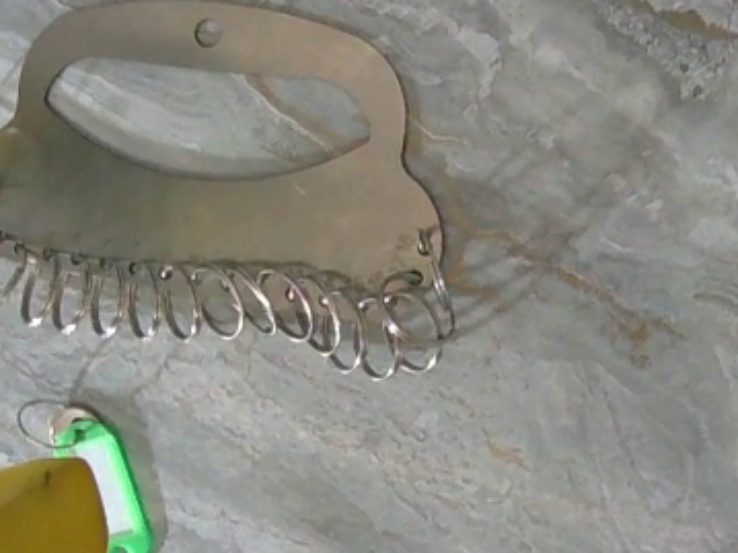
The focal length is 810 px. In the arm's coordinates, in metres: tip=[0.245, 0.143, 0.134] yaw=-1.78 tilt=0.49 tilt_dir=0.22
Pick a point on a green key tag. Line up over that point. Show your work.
Green key tag: at (87, 438)
Where the gripper would land: (596, 322)
Offset right in the image: about -0.154 m
Offset up in the image: about -0.038 m
Image right, in the arm's axes = (cos(yaw), sin(yaw)) = (cos(-1.78), sin(-1.78)) = (-0.208, -0.978)
Image up, in the arm's axes = (-sin(yaw), cos(yaw)) = (0.978, -0.208)
Move = offset right * image right + offset up * image up = -0.154 * (-0.208, -0.978) + (-0.038) * (0.978, -0.208) = (-0.005, 0.159) m
Goal = tip + move = (0.245, 0.143) + (-0.005, 0.159) = (0.240, 0.302) m
Length of the move = sqrt((-0.005)^2 + 0.159^2) = 0.159 m
Already lined up (within 0.02 m)? 0.159 >= 0.02, so no
